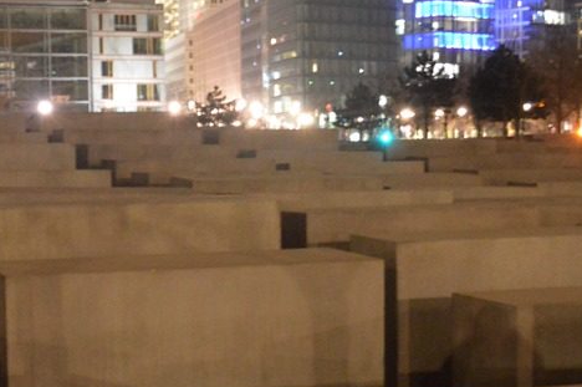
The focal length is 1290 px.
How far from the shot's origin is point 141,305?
7.81 metres

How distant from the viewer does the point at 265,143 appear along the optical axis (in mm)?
25584

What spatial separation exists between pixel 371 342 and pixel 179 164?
31.8ft

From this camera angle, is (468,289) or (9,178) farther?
(9,178)

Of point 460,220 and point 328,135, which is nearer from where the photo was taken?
point 460,220

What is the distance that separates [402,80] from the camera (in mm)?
70290

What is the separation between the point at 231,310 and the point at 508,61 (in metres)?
44.2

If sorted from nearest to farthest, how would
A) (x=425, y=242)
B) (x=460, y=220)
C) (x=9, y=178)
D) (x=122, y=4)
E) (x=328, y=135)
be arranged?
(x=425, y=242)
(x=460, y=220)
(x=9, y=178)
(x=328, y=135)
(x=122, y=4)

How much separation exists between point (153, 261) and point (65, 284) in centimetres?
94

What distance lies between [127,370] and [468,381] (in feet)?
7.43

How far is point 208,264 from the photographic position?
8290 mm

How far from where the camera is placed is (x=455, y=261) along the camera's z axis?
9383 mm

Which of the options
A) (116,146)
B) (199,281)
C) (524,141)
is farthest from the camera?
(524,141)

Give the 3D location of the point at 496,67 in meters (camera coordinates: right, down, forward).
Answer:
(8.03, -4.89, 50.81)

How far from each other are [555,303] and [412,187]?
22.1 feet

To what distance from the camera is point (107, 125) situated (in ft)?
83.6

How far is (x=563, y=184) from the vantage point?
637 inches

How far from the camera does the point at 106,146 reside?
19755 mm

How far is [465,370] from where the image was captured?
334 inches

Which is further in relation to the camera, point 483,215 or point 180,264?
point 483,215

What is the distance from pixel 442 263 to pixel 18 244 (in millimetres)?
3067

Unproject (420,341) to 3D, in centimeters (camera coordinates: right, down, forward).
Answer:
(94, 107, 929)

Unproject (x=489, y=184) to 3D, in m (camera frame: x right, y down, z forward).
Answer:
(2.77, -0.12, 18.12)
